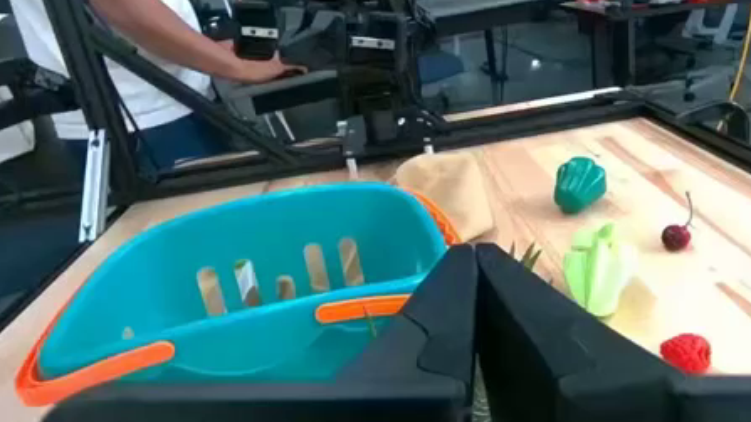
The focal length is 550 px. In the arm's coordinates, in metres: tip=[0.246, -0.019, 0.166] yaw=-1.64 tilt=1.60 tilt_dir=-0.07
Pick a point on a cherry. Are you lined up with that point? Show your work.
Cherry: pixel (676, 236)
Where the gripper would land if lowered vertically: below the picture
Offset right in the picture ≈ 0.172 m
Offset up in the picture ≈ 0.303 m
Picture right, in the arm's axes = (cos(yaw), sin(yaw)) = (cos(-1.64), sin(-1.64)) = (-0.069, -0.998)
Picture up, in the arm's axes = (-sin(yaw), cos(yaw)) = (0.998, -0.069)
Move = offset right × picture right + offset up × picture up = 0.172 × (-0.069, -0.998) + 0.303 × (0.998, -0.069) = (0.291, -0.193) m
Goal = tip + move = (0.246, -0.019) + (0.291, -0.193) = (0.537, -0.212) m
Distance to move = √(0.291² + (-0.193)²) = 0.349 m
Lined up (within 0.02 m)? 0.349 ≥ 0.02, so no
